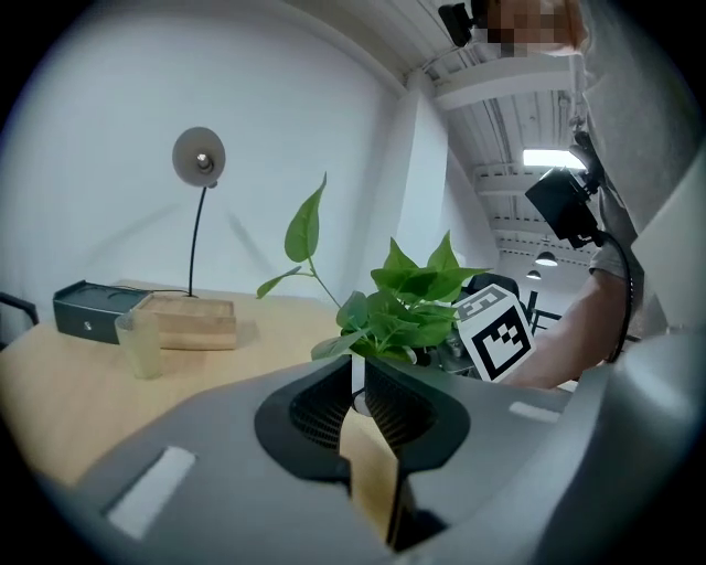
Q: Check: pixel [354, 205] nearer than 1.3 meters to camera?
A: Yes.
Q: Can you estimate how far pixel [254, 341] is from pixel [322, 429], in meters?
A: 0.391 meters.
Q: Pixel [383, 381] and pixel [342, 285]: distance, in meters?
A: 0.990 meters.
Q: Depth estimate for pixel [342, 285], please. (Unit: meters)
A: 1.069 meters.
